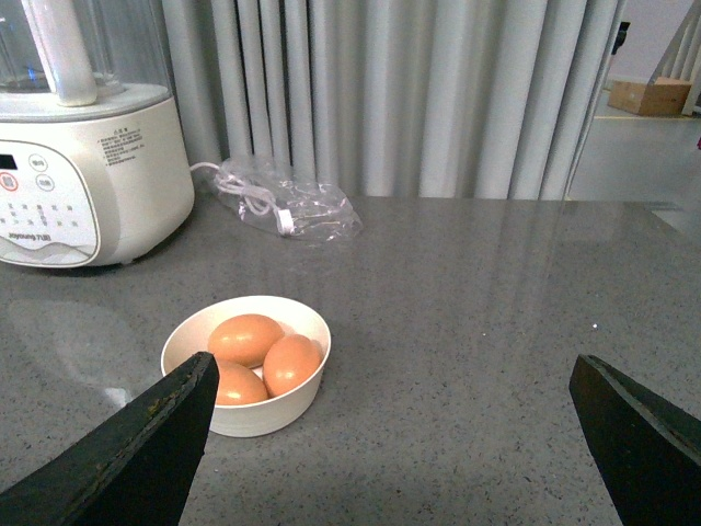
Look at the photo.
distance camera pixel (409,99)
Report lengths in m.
0.662 m
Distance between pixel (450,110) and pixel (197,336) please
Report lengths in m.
0.492 m
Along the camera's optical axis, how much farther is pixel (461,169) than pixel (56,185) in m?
0.303 m
